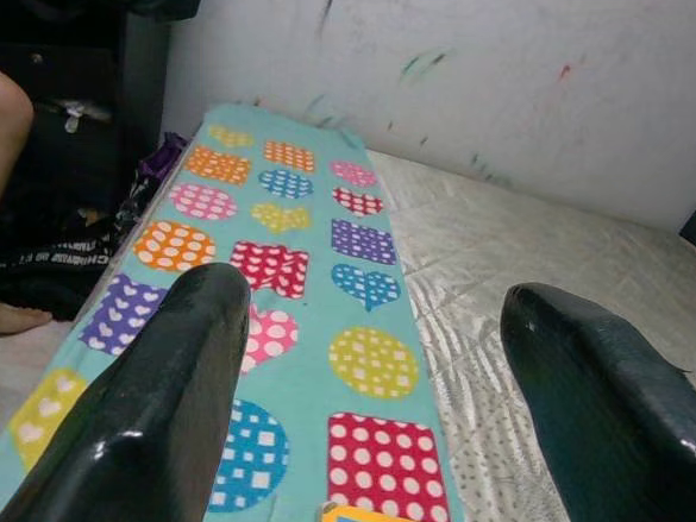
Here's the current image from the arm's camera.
Q1. depth check: pixel (180, 225) beyond pixel (400, 2)? Reply YES or NO.
A1. NO

Q2. From where this photo was taken, how far away is pixel (311, 192), in centimetres? Answer in a sentence.
A2. The camera sees pixel (311, 192) at a depth of 100.2 cm.

Q3. Tell me how far into the scene pixel (340, 182) sits, measured from the camera. Answer in centimetres. Answer in a sentence.
A3. The z-distance from the camera to pixel (340, 182) is 109.5 cm.

